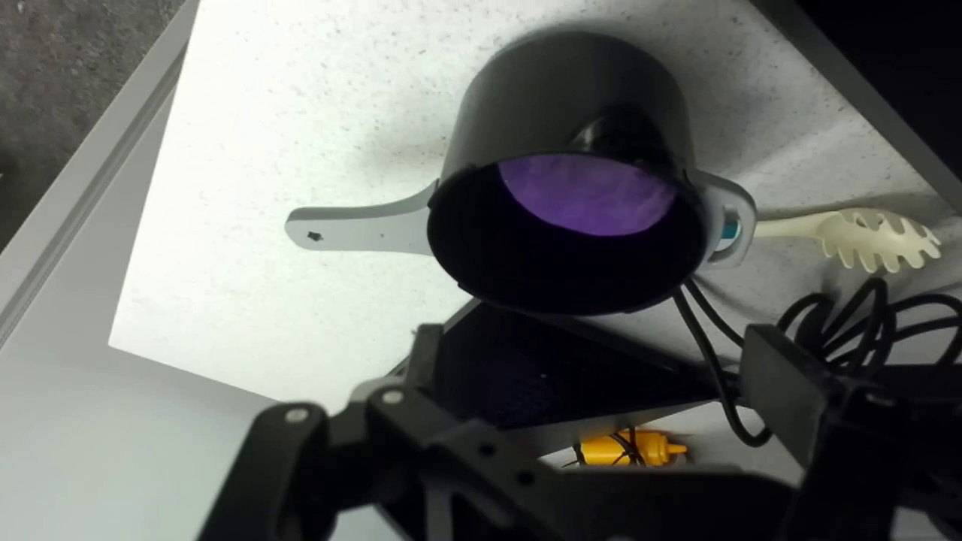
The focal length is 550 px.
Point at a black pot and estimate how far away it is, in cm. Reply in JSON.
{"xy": [576, 222], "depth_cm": 23.2}
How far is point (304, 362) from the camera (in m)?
0.595
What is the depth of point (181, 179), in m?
0.350
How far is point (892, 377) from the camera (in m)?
0.420
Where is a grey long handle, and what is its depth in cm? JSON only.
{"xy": [382, 228], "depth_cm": 24.6}
